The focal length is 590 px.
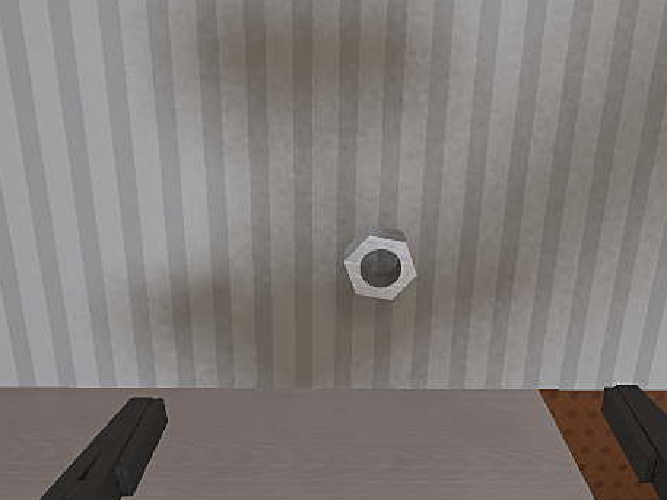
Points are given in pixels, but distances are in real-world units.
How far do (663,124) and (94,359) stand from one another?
19.4 centimetres

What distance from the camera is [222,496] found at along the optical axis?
18.35 inches

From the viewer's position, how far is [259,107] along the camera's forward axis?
0.560 ft

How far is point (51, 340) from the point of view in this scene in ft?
0.657

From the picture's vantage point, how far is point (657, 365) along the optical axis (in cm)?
19.8

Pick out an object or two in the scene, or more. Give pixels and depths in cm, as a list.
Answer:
- nut (388,279): 18.3 cm

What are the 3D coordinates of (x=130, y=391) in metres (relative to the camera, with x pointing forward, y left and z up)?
(0.591, 0.192, -0.134)

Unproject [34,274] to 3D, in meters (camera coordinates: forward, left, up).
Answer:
(0.192, 0.092, -0.007)

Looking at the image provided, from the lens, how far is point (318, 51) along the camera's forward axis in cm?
16.5

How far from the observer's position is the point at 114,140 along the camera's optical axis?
17.6 cm

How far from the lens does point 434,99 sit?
0.168 metres

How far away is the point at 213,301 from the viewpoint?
19.4 centimetres
